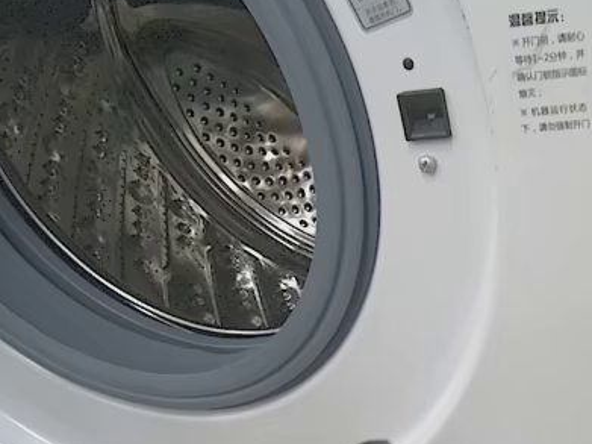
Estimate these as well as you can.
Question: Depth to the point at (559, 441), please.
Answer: About 13.6 in

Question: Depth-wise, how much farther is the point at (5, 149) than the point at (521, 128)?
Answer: About 11.7 in

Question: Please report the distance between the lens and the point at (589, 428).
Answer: About 13.2 in

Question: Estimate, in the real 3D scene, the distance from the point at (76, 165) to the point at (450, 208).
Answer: About 18.1 in

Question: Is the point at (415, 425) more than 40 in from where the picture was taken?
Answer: No

